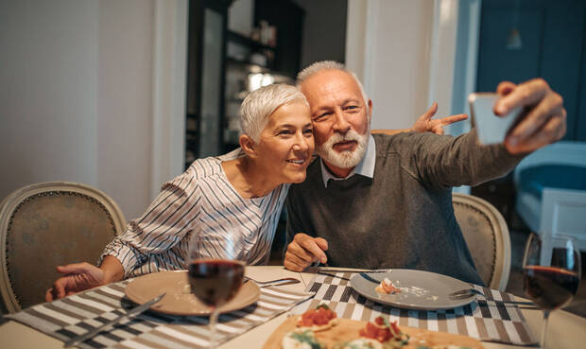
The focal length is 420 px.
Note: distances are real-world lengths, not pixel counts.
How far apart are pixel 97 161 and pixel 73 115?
44 cm

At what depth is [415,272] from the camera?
1185mm

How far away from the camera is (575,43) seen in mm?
6812

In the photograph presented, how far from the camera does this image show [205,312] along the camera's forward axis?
85 centimetres

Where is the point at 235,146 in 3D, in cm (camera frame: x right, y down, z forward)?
(-74, -37, 546)

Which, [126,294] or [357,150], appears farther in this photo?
[357,150]

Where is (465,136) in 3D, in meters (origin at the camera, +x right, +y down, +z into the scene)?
(0.51, -0.11, 1.25)

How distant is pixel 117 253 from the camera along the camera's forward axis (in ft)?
4.41

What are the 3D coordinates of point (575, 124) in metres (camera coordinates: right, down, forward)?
(4.56, -0.81, 6.85)

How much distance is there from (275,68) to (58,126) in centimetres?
435

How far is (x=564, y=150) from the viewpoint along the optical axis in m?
6.79

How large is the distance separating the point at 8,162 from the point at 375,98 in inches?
89.5

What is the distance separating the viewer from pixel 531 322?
3.06 ft

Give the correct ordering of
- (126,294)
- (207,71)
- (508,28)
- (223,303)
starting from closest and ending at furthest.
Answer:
1. (223,303)
2. (126,294)
3. (207,71)
4. (508,28)

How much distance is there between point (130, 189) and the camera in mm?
3373

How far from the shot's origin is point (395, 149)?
162 centimetres

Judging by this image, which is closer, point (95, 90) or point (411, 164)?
point (411, 164)

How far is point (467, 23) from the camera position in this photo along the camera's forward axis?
120 inches

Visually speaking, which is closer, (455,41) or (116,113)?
(455,41)

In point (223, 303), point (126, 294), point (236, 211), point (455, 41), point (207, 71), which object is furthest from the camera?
point (207, 71)

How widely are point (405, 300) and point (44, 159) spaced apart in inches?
105

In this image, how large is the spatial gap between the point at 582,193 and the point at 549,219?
41 centimetres

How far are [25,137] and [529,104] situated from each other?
111 inches
